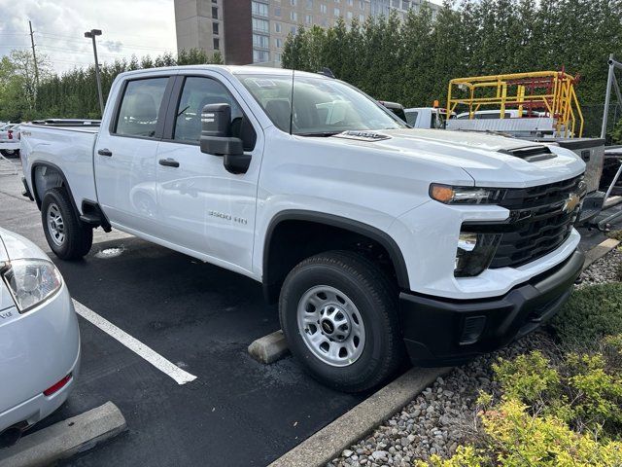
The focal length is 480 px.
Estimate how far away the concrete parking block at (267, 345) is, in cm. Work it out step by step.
Endpoints: (249, 354), (285, 339)
Real size: about 28.0 cm
Apparent size = sqrt((285 - 249)^2 + (354 - 339)^2) = 39 px
Depth = focal length * real size / apparent size = 480 * 28.0 / 39 = 344.6 cm
